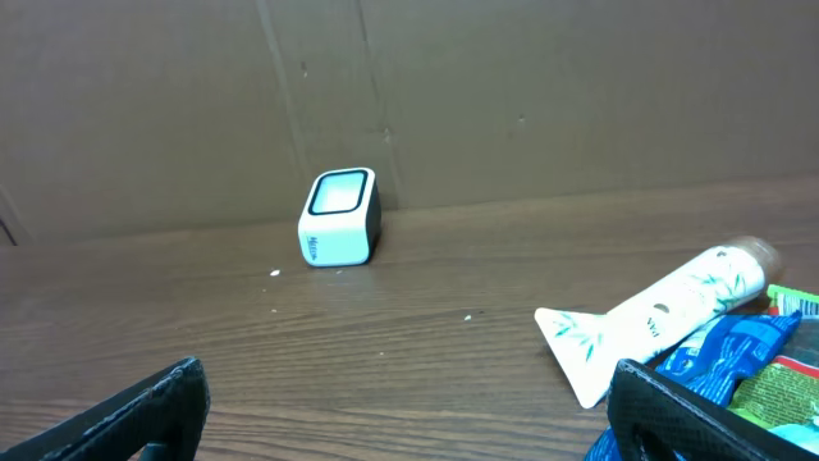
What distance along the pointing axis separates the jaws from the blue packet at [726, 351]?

13.3 cm

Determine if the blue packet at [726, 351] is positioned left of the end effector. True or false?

false

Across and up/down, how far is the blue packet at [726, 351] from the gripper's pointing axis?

right: 20.1 cm / down: 10.6 cm

